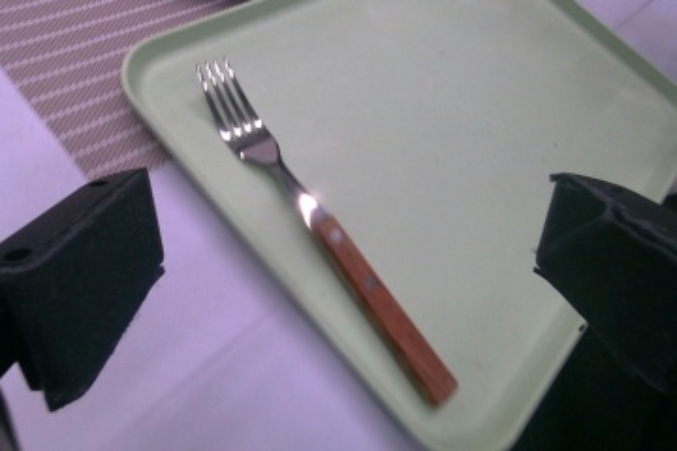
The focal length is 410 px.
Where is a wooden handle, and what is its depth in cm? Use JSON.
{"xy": [433, 380], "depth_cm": 18.5}
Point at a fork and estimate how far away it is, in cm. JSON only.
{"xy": [247, 138], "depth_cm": 22.0}
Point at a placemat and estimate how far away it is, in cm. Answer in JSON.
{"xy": [59, 42], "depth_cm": 22.0}
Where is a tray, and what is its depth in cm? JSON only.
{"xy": [431, 100], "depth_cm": 27.2}
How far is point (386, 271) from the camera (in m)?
0.208
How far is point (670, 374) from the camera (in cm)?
6.4
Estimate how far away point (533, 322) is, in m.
0.217
